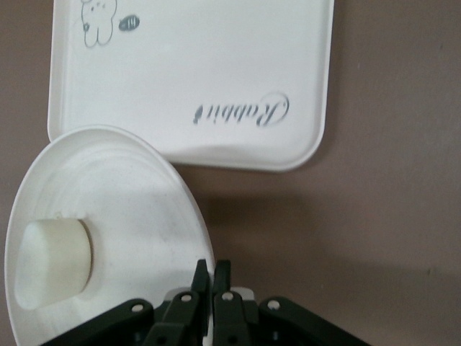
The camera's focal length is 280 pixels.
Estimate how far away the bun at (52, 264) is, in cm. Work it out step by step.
True size ≈ 5.9 cm
Edges: (52, 219), (52, 303)
Size in pixels = 303 − 219 = 84 px
Distance = focal length × true size / size in pixels = 280 × 5.9 / 84 = 19.7 cm
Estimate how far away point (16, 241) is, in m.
0.22
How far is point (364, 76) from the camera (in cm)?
19.8
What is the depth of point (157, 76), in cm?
26.7
